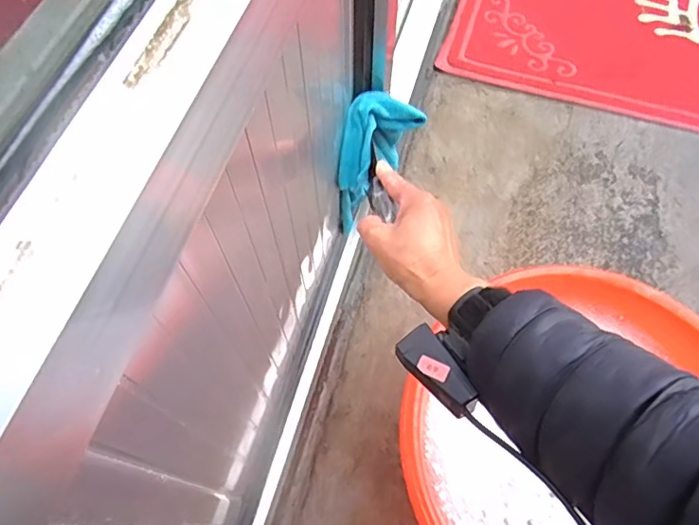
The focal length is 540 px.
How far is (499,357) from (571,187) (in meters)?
0.48

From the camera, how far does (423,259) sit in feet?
1.42

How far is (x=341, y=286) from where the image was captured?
64.6cm

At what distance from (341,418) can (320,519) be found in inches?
4.20

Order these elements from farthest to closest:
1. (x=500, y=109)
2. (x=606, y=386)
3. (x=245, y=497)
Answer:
(x=500, y=109) → (x=245, y=497) → (x=606, y=386)

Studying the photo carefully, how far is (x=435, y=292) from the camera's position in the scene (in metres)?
0.42

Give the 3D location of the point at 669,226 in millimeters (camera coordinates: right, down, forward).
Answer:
(429, -48, 726)

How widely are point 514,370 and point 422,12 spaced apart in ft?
2.30

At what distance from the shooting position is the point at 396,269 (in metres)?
0.44

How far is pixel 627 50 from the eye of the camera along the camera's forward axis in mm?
935

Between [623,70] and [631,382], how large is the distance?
823mm

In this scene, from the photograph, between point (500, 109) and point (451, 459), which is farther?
point (500, 109)

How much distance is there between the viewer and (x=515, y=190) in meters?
0.75

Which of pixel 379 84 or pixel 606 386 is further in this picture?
pixel 379 84

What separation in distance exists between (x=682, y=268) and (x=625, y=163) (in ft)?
0.56

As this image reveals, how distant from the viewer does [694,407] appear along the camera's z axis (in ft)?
0.93

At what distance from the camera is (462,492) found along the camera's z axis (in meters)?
0.54

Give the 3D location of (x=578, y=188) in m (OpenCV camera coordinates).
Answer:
(0.321, -0.104, 0.761)

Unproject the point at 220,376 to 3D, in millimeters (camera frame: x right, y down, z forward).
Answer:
(-132, 116, 553)

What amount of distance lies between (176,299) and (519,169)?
0.51 metres

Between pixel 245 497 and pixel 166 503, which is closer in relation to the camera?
pixel 166 503

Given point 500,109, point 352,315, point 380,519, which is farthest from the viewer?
point 500,109

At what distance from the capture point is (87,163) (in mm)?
164
